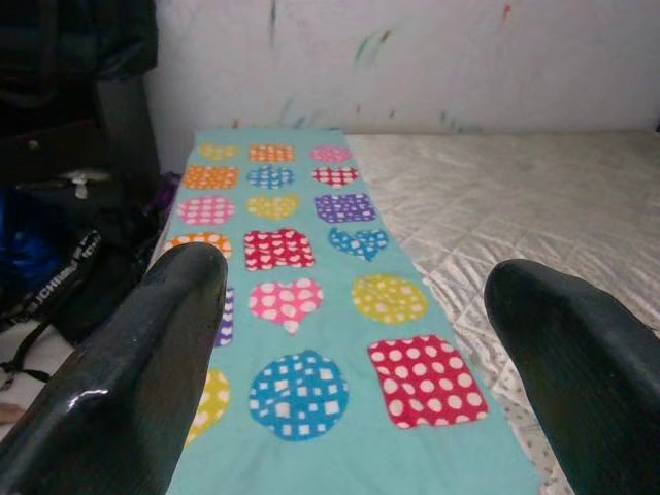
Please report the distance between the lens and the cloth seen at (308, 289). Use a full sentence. The cloth seen at (308, 289) lies at roughly 28.4 inches from the camera.
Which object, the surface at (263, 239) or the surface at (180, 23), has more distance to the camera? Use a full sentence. Of the surface at (263, 239) and the surface at (180, 23), the more distant from the viewpoint is the surface at (180, 23).
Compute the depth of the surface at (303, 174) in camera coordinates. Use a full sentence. In this image, the depth of the surface at (303, 174) is roughly 43.8 inches.
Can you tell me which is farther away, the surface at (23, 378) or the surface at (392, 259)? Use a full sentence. Of the two, the surface at (23, 378) and the surface at (392, 259), the farther is the surface at (23, 378).
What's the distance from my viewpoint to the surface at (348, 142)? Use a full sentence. The surface at (348, 142) sits 53.0 inches from the camera.
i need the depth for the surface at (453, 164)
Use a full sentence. The camera is separated from the surface at (453, 164) by 49.4 inches.
